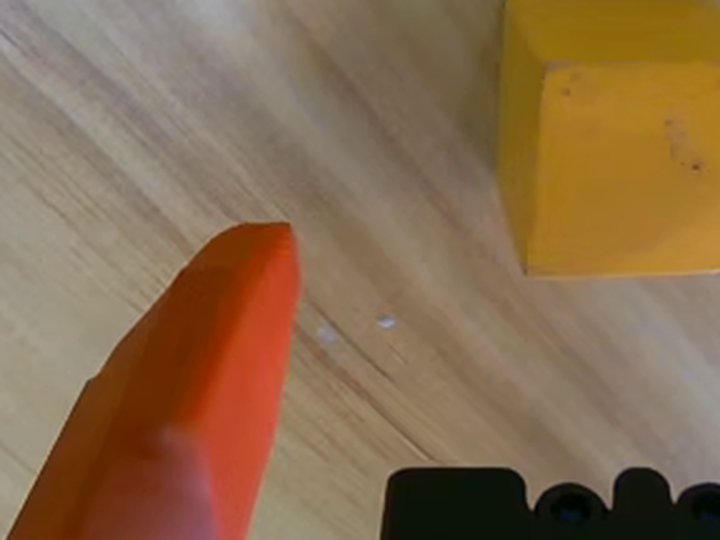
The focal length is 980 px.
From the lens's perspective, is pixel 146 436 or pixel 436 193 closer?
pixel 146 436

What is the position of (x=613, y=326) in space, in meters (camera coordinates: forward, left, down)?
(0.219, -0.058, 0.013)

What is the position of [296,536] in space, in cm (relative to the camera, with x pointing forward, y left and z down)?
(25.0, 1.5, 6.5)

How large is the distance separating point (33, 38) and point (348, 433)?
0.11 metres

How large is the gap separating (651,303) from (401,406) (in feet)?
0.20

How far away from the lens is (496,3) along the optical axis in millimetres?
179

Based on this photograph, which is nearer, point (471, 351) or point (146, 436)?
point (146, 436)

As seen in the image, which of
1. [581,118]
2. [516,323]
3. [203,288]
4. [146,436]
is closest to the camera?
[146,436]

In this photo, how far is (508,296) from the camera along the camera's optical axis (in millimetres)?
214

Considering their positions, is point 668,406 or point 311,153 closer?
point 311,153

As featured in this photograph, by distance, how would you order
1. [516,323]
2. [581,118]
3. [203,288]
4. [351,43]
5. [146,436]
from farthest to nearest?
[516,323] → [351,43] → [581,118] → [203,288] → [146,436]

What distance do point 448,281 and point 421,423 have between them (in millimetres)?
40

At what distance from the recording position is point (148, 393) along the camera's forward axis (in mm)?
109

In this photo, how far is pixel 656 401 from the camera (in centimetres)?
23.1

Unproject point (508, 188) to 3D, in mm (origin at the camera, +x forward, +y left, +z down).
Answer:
(182, -28, -15)

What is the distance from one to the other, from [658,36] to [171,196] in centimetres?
9.9

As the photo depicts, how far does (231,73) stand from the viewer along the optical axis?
186 millimetres

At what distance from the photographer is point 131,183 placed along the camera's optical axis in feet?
0.65

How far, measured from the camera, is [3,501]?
0.24 m

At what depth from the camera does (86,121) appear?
0.19m

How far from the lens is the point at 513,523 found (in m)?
0.08

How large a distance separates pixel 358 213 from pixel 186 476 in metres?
0.10

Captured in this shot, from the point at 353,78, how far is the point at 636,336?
89mm
